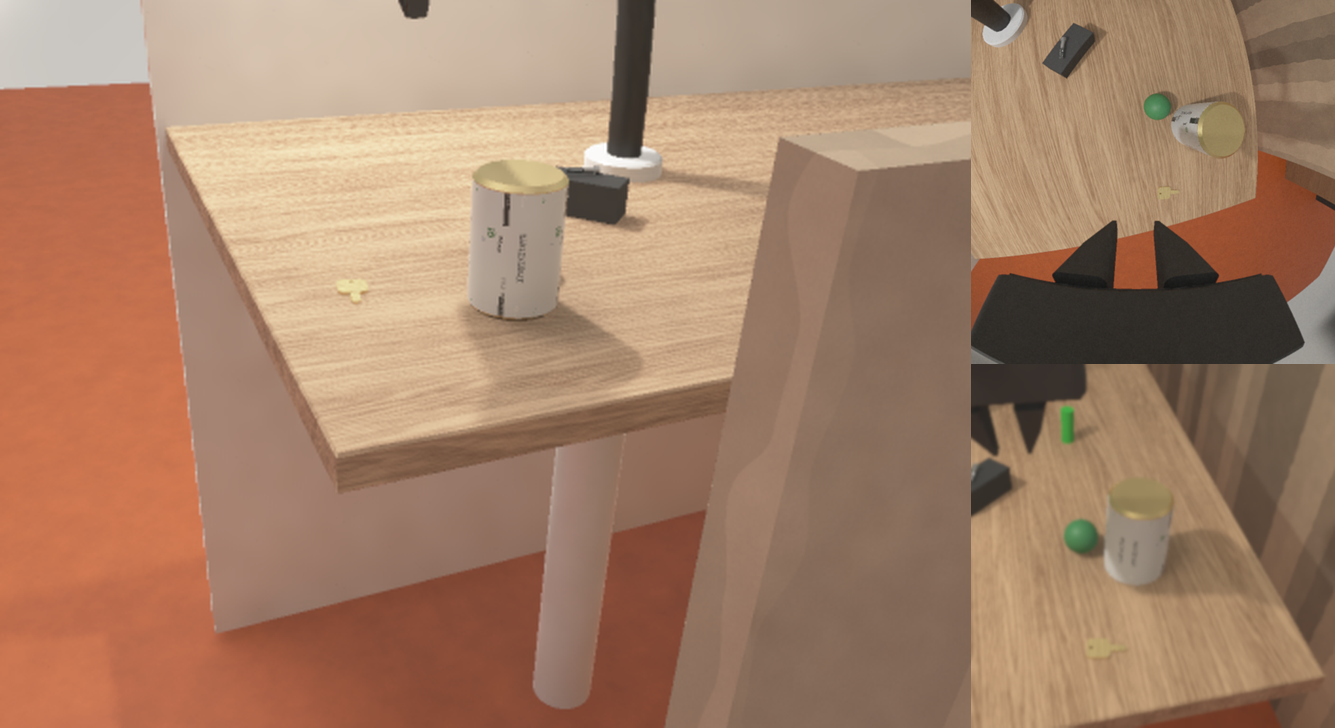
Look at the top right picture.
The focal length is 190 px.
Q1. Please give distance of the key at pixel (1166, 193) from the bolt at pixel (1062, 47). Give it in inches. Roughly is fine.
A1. 12 inches

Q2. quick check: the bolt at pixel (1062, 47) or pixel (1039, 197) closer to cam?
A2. The bolt at pixel (1062, 47)

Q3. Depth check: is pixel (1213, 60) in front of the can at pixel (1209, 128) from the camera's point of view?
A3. No

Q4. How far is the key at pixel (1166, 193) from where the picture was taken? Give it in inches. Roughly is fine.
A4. 14 inches

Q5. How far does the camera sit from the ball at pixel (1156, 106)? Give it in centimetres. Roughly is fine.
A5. 25 centimetres

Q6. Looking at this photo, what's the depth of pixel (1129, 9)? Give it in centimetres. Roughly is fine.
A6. 22 centimetres

